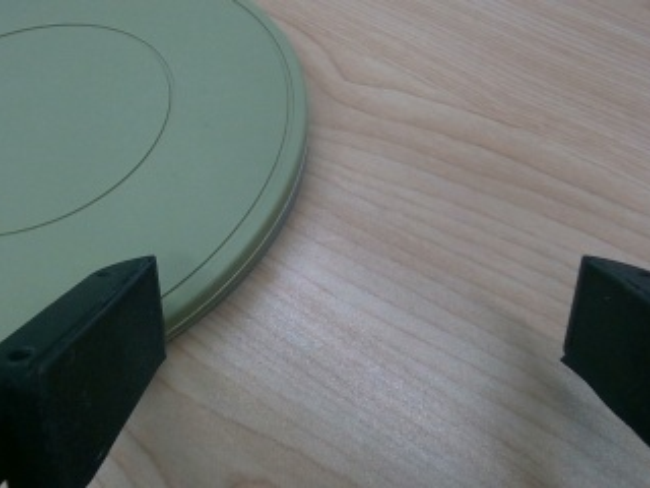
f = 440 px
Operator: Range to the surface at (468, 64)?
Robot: Approximately 15.9 cm.
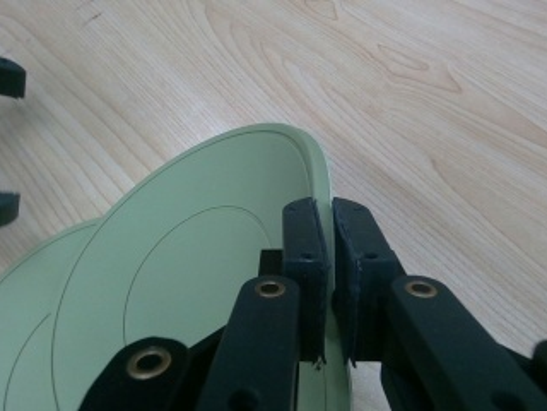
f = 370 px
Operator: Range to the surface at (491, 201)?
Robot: Approximately 18.3 cm.
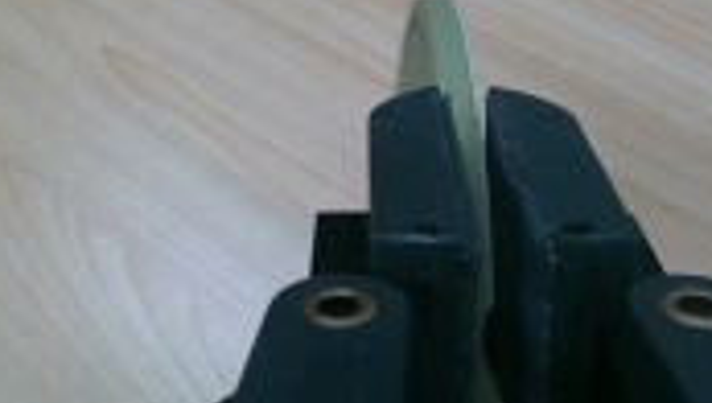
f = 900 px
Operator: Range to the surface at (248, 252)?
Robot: Approximately 28.9 cm.
